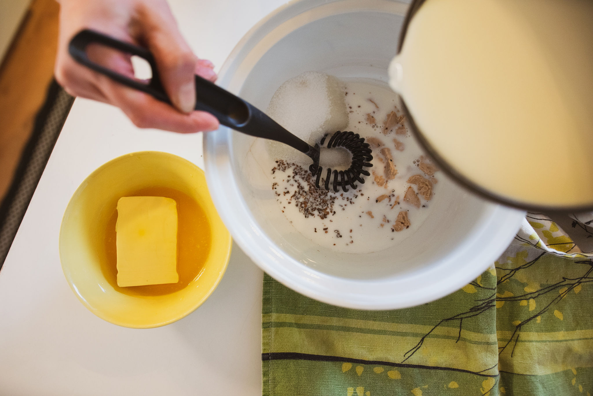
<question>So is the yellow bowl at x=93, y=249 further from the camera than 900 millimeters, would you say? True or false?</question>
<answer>false</answer>
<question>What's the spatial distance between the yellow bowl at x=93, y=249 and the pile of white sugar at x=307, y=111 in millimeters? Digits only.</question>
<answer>225</answer>
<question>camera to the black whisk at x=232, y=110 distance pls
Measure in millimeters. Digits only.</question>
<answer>284</answer>
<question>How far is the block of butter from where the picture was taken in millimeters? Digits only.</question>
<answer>355</answer>
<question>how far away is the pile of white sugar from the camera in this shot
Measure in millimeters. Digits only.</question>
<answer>385</answer>
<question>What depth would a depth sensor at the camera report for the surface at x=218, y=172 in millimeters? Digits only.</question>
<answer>297</answer>
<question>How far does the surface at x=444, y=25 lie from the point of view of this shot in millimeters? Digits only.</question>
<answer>275</answer>
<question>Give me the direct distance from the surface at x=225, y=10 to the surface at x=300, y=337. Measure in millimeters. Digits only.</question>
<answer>333</answer>
